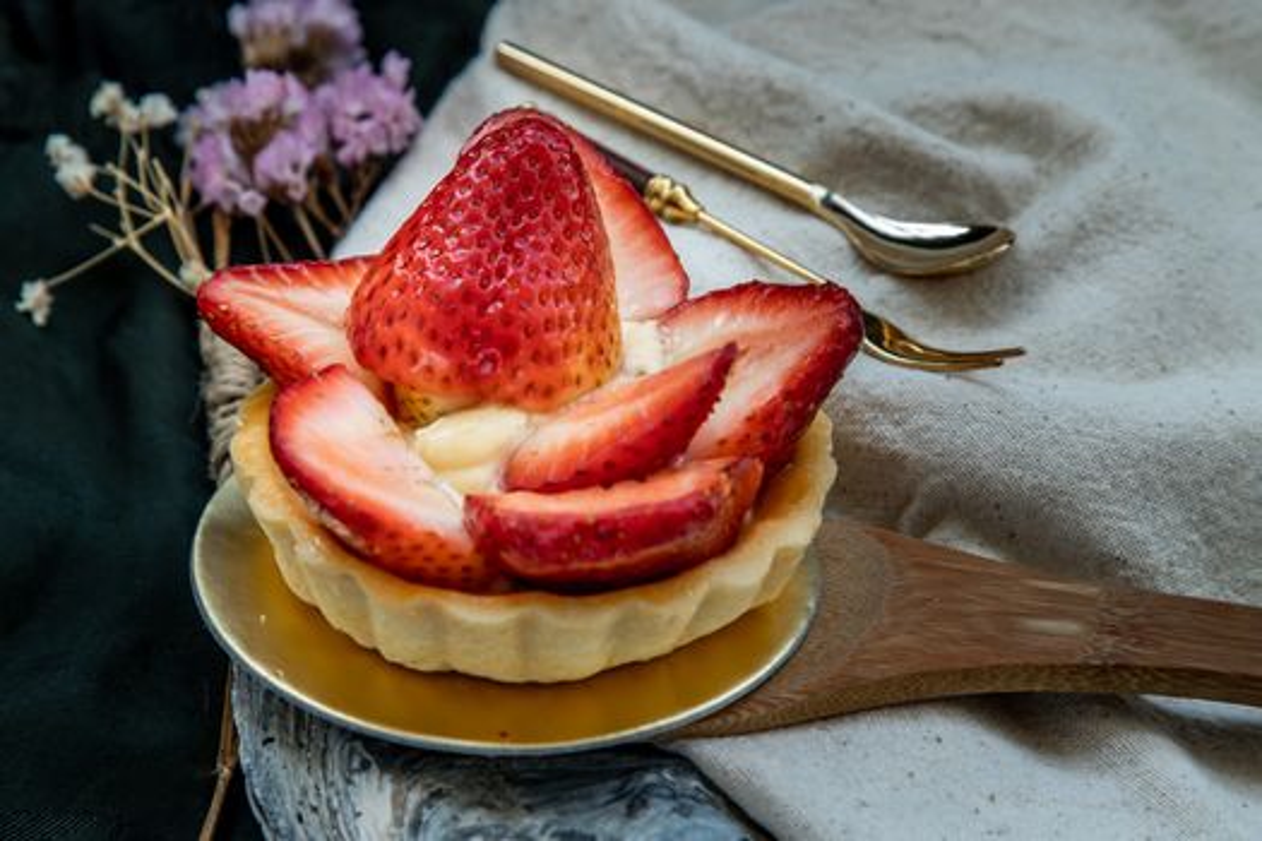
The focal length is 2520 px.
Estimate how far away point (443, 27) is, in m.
0.537
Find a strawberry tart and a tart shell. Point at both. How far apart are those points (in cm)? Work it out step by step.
Strawberry tart: at (530, 421), depth ≈ 33.9 cm
Tart shell: at (532, 616), depth ≈ 32.3 cm
Offset in the image plane ≈ 2.5 cm
Depth offset = 33.9 - 32.3 = 1.6 cm
Total distance = sqrt(offset in the image plane^2 + depth offset^2) = sqrt(2.5^2 + 1.6^2) = 3.0 cm
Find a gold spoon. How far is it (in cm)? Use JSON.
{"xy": [780, 181], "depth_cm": 45.2}
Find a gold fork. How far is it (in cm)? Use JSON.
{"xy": [876, 327], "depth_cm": 41.7}
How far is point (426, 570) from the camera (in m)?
0.327
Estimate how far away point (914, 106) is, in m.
0.474
